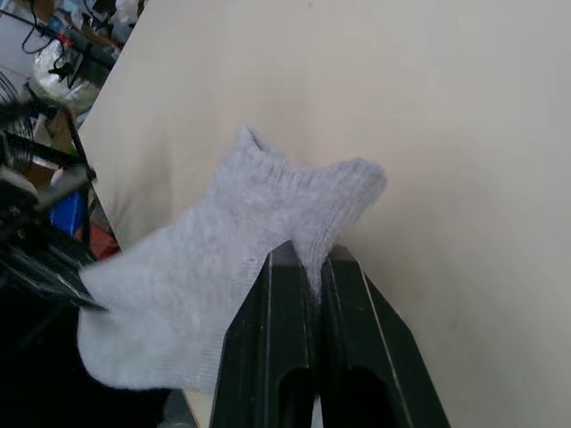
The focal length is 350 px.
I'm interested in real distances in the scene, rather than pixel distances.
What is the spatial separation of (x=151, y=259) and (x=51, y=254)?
73 mm

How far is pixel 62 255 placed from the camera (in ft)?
0.597

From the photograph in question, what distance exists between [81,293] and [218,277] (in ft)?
0.308

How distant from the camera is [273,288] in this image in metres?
0.068

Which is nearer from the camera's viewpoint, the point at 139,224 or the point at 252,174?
the point at 252,174

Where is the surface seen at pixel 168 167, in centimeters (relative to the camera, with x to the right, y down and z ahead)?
(-11.5, -4.4, 34.1)

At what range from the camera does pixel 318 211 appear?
0.083 metres

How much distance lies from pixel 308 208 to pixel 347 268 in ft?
0.071

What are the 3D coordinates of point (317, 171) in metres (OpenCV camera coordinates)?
(0.008, -0.010, 0.091)

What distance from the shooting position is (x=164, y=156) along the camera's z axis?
354mm

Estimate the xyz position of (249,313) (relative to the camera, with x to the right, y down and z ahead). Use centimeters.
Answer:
(-0.7, 2.0, 6.7)

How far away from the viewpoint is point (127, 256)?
0.162 meters

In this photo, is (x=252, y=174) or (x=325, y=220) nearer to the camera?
(x=325, y=220)

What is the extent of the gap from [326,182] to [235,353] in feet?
0.149

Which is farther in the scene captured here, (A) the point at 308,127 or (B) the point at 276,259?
(A) the point at 308,127

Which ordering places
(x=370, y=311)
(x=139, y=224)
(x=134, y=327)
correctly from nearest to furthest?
(x=370, y=311), (x=134, y=327), (x=139, y=224)

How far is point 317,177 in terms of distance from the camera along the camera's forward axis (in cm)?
9.1

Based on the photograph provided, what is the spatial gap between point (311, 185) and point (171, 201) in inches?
9.87

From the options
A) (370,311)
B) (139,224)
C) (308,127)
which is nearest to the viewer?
(370,311)

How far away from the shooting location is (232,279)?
0.117m

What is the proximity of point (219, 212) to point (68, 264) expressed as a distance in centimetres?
10.6

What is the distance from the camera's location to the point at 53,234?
0.190 m

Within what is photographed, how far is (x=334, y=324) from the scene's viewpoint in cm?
6.3
